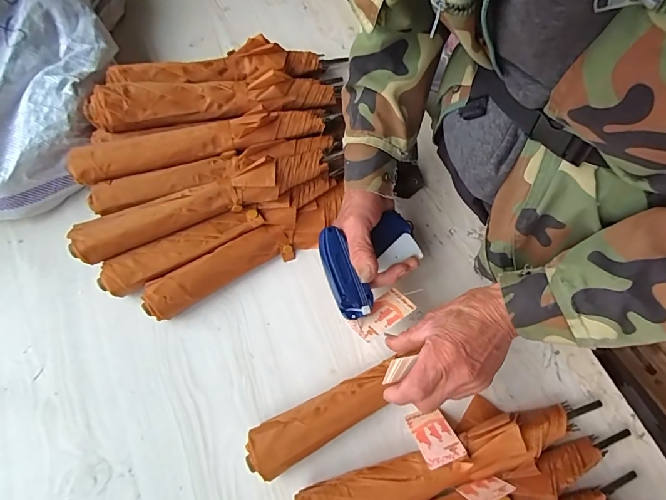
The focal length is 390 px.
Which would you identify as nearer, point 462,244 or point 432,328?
point 432,328

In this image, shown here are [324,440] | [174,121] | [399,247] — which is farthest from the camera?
[174,121]

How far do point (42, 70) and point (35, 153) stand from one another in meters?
0.111

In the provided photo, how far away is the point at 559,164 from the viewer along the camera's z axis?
0.339m

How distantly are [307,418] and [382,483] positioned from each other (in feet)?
0.315

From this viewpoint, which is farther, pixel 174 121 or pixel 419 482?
pixel 174 121

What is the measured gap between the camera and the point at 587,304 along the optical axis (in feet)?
1.067

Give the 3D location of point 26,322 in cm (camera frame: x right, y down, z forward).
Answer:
(-35.3, 8.5, 49.3)

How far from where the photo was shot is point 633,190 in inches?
12.70

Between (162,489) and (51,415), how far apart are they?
146mm

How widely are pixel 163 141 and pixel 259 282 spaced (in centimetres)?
20.4

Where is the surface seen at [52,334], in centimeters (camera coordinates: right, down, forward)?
(-32.1, 9.8, 48.8)

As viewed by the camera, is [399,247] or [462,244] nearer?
[399,247]

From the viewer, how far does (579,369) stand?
45.6cm

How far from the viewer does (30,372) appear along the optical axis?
46.8 centimetres

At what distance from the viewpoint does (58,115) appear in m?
0.518

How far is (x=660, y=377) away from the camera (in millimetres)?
615

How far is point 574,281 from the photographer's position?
0.334m

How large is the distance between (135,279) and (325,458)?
293 millimetres

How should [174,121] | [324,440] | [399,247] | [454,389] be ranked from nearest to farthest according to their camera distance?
1. [454,389]
2. [324,440]
3. [399,247]
4. [174,121]

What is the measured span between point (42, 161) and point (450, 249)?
526mm

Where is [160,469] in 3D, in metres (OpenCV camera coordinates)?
(-0.175, 0.226, 0.423)

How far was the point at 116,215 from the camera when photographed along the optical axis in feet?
1.563
